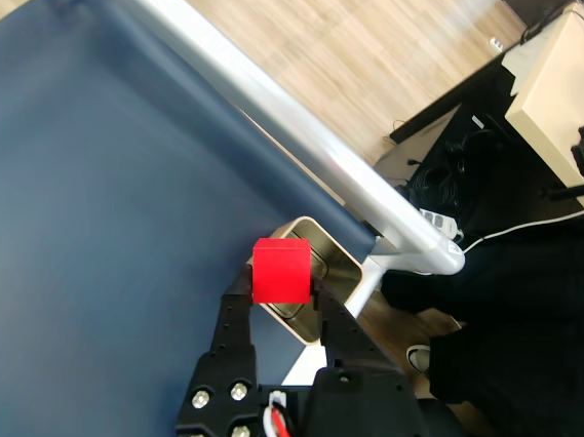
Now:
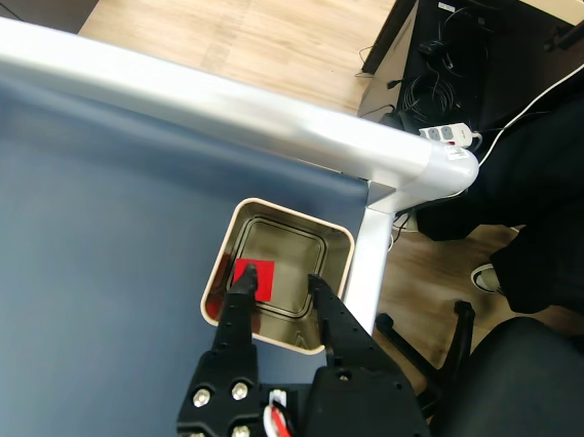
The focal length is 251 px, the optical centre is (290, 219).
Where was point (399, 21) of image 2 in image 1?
[437, 114]
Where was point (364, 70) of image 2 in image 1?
[392, 136]
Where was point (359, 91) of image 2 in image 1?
[379, 151]
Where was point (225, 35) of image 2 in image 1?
[290, 51]
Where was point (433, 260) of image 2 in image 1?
[381, 322]
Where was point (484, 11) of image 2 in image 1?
[505, 140]
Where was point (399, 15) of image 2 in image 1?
[439, 110]
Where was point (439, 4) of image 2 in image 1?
[473, 117]
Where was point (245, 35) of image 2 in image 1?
[307, 60]
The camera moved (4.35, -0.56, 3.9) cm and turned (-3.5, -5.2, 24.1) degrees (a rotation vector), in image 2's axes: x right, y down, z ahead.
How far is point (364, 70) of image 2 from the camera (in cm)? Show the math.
Same point in image 1: (392, 136)
Lens distortion: small
With the camera's turn undone = (392, 136) rotated by (3.5, 5.2, -24.1) degrees = (373, 74)
Shift in x = 373 − 364 = 9 px, too small to triangulate
Depth ≈ 88.0 cm
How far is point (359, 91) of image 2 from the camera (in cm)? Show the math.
Same point in image 1: (379, 151)
Lens distortion: small
With the camera's turn undone = (379, 151) rotated by (3.5, 5.2, -24.1) degrees = (366, 95)
Shift in x = 366 − 359 = 7 px, too small to triangulate
Depth ≈ 92.8 cm
